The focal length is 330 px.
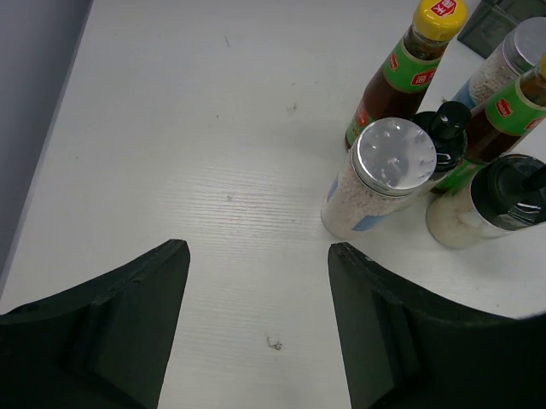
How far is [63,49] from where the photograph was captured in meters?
0.46

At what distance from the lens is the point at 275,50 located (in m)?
0.44

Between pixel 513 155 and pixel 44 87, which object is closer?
pixel 513 155

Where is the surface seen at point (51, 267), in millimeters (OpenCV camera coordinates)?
(-230, 61, 348)

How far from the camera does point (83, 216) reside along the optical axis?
36.5cm

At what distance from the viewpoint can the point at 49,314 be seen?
6.3 centimetres

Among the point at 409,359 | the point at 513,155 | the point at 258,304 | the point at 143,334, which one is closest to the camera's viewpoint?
the point at 409,359

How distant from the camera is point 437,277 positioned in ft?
1.15

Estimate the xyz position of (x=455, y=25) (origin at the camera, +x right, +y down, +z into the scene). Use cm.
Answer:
(12.2, -12.1, 21.6)

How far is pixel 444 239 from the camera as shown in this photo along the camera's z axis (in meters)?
0.35

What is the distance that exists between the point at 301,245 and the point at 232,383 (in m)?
0.15

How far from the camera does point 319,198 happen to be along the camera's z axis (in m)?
0.38

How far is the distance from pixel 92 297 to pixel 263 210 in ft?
0.96

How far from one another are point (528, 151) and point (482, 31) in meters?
0.16

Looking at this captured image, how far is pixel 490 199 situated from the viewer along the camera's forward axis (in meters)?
0.27

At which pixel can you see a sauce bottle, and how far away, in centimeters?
(409, 70), 25.5 centimeters

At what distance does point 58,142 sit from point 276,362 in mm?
352

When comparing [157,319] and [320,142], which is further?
[320,142]

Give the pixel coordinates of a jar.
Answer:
(502, 202)
